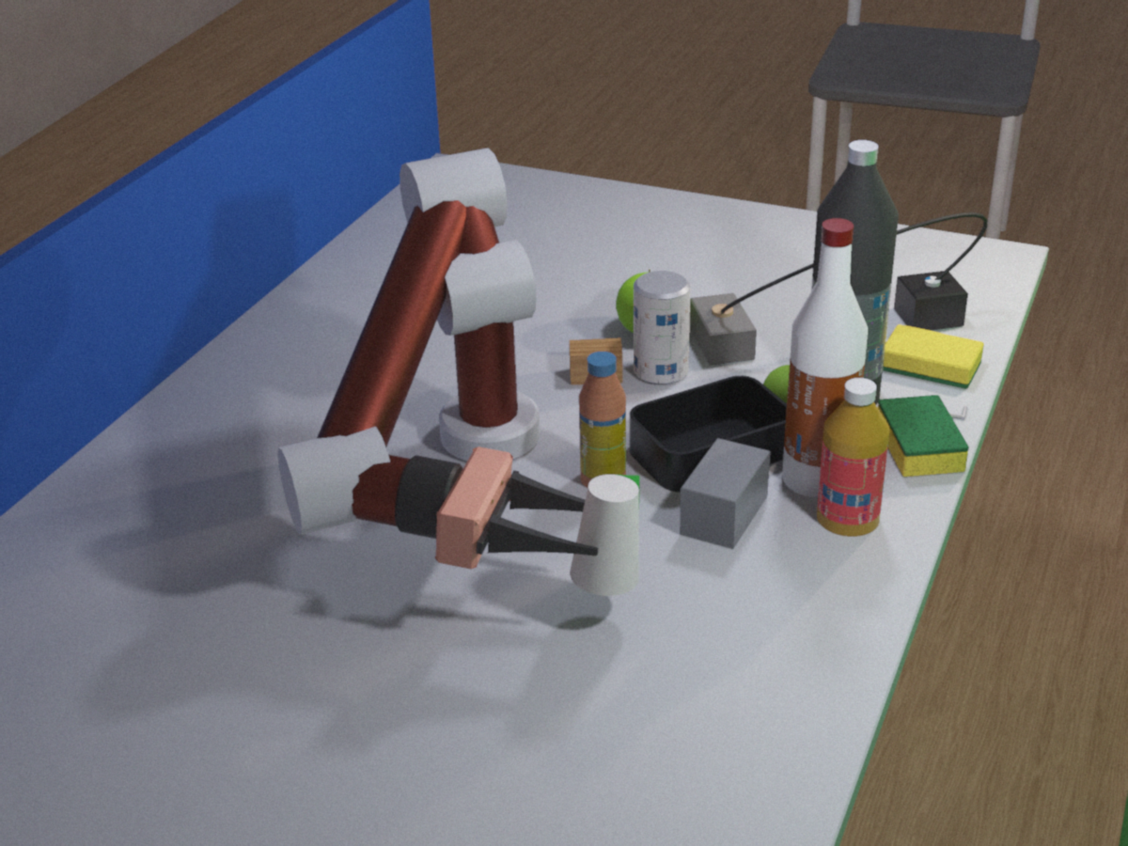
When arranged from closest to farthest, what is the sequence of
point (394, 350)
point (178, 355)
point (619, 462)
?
point (394, 350) → point (619, 462) → point (178, 355)

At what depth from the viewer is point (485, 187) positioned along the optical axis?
5.360 ft

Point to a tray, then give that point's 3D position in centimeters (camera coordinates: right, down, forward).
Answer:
(703, 425), at (15.9, 0.3, 175.7)

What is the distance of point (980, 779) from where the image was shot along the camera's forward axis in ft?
7.161

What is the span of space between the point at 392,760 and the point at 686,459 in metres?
0.479

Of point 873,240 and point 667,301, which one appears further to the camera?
point 667,301

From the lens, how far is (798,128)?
13.624 feet

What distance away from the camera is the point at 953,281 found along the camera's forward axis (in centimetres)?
193.0

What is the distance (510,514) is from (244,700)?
1.182 feet

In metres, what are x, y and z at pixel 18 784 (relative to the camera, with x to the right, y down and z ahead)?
(-0.467, 0.309, 1.323)

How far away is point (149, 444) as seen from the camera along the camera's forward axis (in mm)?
1758

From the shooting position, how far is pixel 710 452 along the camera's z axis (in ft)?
5.283

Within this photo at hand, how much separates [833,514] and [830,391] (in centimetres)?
12.6

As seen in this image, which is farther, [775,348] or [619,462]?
[775,348]

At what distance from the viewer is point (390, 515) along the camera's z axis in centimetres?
145.3

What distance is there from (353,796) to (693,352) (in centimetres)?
79.4

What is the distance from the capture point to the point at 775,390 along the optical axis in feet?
5.684

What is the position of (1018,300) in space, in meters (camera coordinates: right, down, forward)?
(0.584, -0.158, 1.988)
